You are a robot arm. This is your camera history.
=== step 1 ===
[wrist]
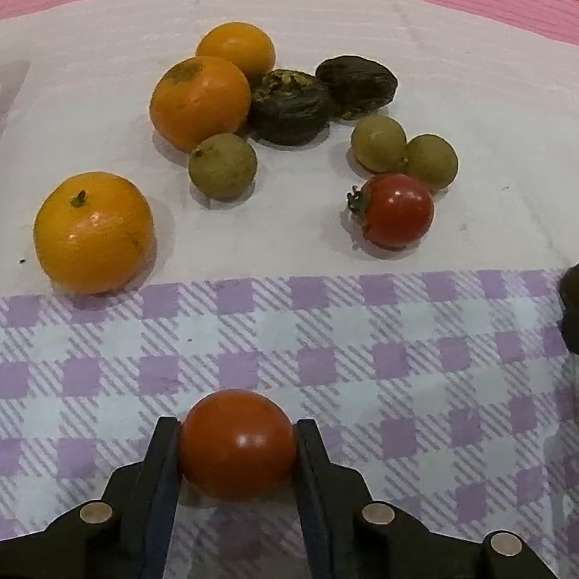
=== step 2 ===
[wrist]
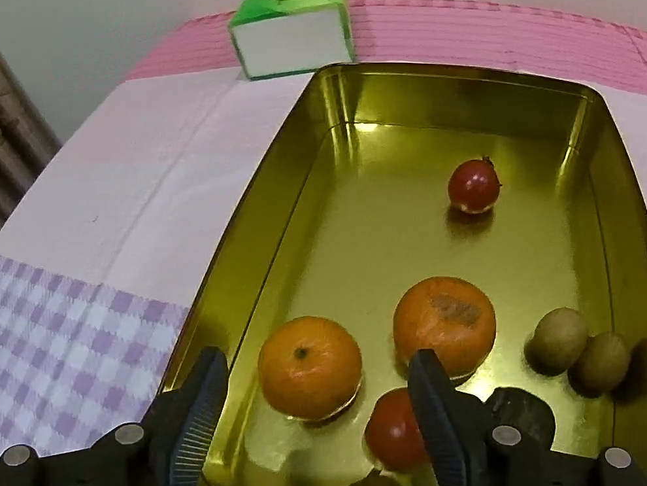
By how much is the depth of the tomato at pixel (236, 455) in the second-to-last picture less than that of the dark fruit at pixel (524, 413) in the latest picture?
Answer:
21 millimeters.
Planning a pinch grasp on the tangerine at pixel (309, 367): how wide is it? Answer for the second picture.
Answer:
40 millimeters.
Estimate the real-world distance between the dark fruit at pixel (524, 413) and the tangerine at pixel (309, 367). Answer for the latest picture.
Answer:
81 millimeters.
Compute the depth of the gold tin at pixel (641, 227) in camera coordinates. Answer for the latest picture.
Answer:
130 millimeters.
